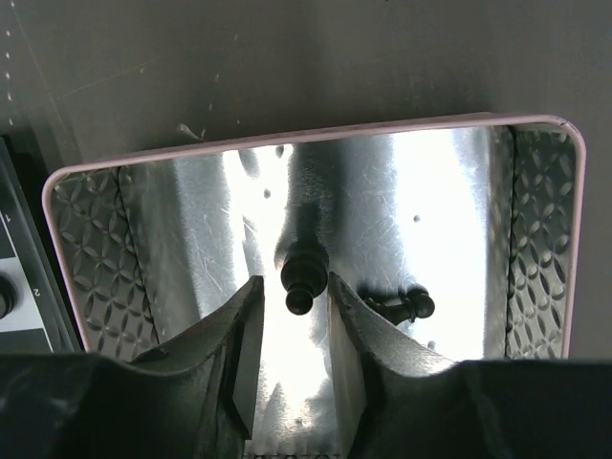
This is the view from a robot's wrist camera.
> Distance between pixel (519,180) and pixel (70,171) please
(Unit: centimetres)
16.4 centimeters.
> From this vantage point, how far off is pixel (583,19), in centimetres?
13.8 centimeters.
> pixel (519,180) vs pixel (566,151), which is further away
Pixel (519,180).
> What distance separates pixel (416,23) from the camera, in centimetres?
14.3 centimeters.
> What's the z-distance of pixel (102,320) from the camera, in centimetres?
15.0 centimeters.
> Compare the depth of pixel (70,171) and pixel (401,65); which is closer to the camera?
Pixel (70,171).
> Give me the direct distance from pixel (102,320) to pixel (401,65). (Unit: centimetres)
15.7 centimeters.
